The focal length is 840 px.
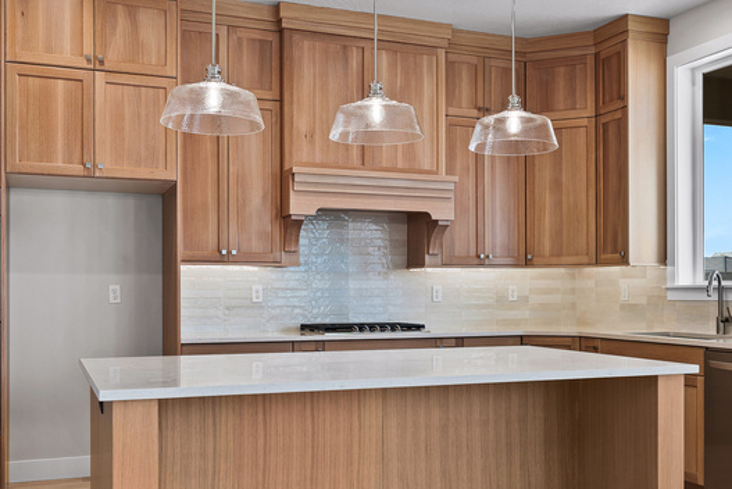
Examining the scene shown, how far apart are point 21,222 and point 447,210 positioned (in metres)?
2.50

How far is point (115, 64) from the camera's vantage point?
4450mm

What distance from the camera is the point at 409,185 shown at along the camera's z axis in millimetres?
5121

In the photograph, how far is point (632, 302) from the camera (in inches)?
216

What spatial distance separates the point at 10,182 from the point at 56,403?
4.21 ft

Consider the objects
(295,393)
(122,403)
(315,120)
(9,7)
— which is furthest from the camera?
(315,120)

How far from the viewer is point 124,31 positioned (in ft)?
14.7

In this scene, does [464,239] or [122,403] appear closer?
[122,403]

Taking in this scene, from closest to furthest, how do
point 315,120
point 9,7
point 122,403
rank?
1. point 122,403
2. point 9,7
3. point 315,120

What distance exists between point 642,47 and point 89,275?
11.9 feet

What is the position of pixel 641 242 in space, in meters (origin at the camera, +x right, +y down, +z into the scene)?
(1.71, -0.01, 5.19)

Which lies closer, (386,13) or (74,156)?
(74,156)

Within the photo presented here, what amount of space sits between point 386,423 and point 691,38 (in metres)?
3.49

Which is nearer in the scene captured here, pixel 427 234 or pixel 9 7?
pixel 9 7

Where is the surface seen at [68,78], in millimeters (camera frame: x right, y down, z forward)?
(-1514, -839, 4370)

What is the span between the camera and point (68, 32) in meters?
4.39

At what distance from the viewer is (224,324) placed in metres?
5.14

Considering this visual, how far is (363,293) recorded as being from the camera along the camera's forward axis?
549cm

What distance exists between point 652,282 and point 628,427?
8.57 feet

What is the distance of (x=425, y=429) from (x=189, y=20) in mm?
3030

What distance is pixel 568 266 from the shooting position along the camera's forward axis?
5.46 meters

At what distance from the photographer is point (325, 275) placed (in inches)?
213

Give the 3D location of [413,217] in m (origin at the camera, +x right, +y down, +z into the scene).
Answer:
(0.31, -0.17, 5.53)
